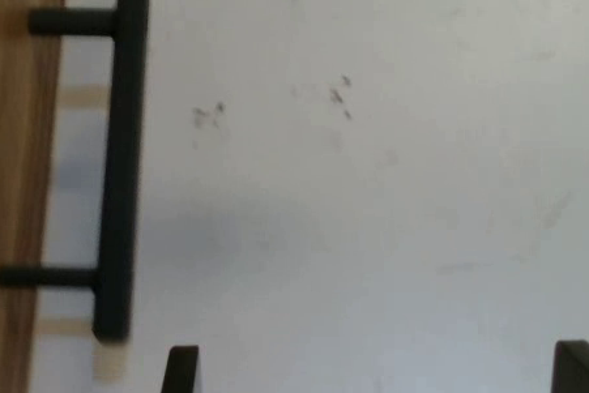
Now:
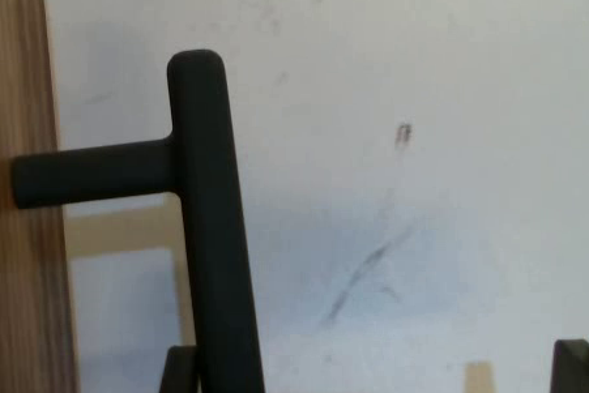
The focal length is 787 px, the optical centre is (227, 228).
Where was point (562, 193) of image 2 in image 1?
out of view
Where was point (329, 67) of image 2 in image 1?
out of view
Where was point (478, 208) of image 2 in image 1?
out of view
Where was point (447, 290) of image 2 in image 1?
out of view
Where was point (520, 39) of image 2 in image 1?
out of view
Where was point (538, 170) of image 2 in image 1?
out of view
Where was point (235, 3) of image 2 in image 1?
out of view
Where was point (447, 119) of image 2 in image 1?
out of view
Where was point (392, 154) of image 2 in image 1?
out of view
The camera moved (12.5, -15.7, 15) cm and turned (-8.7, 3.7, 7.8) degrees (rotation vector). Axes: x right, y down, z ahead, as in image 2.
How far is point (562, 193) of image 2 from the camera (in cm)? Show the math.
Same point in image 1: out of view, so can't triangulate
Estimated depth ~ 25.8 cm
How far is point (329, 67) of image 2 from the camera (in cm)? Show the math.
Same point in image 1: out of view, so can't triangulate
Estimated depth ~ 27.1 cm
